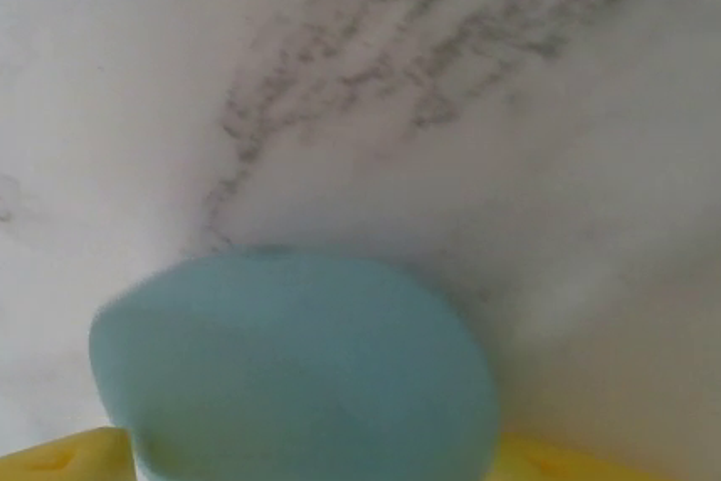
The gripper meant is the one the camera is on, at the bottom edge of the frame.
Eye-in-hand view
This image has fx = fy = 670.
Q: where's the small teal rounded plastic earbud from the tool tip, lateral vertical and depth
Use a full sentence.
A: The small teal rounded plastic earbud is 0.000 m right, 0.021 m up and 0.011 m back.
